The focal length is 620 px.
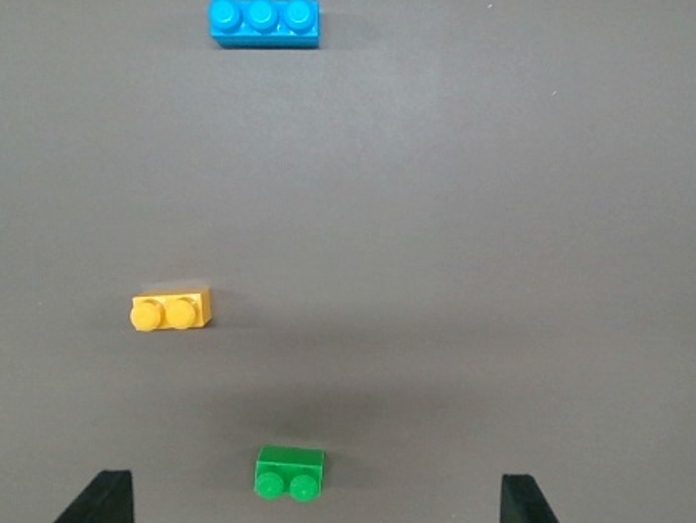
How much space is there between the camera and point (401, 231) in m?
0.600

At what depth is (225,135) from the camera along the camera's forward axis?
587mm

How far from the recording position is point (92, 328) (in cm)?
61.1

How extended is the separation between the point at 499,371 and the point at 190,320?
0.304 meters

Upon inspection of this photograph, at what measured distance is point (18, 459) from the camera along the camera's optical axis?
2.057ft

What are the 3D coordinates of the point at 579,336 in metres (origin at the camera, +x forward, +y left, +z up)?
(0.615, -0.231, -0.074)

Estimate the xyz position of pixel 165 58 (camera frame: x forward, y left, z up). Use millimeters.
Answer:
(577, 169, 189)

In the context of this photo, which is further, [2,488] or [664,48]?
[2,488]

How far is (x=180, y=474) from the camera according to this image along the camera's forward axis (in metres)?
0.631

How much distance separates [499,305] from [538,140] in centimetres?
16.4

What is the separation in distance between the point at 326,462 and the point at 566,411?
24.9 cm

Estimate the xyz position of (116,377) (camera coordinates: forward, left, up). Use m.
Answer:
(0.617, 0.229, -0.115)

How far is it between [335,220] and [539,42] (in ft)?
0.837

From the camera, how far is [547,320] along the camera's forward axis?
0.613m

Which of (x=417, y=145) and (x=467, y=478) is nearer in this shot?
(x=417, y=145)

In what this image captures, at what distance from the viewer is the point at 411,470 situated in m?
0.632

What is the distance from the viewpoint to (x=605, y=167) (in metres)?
0.594

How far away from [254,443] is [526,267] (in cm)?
32.3

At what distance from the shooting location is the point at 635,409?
62.6cm

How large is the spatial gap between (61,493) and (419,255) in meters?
0.432
